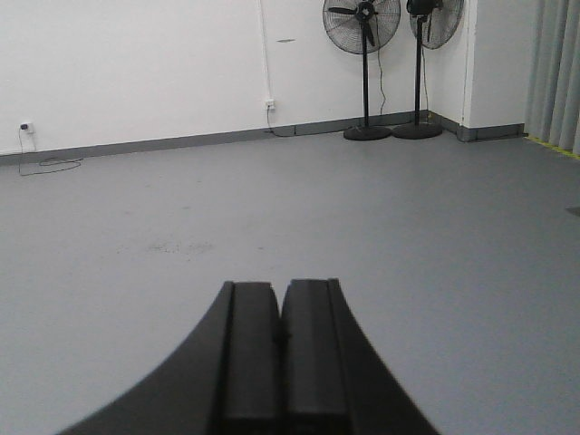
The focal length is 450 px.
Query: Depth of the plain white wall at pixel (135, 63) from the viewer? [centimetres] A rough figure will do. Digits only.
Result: 355
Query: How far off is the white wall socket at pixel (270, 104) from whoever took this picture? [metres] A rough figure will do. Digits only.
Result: 3.71
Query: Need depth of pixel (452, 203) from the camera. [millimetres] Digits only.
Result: 2292
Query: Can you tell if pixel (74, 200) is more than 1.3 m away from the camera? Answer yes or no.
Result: yes
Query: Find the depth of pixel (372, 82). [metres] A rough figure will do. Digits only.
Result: 3.67
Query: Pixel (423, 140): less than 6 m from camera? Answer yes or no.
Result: yes
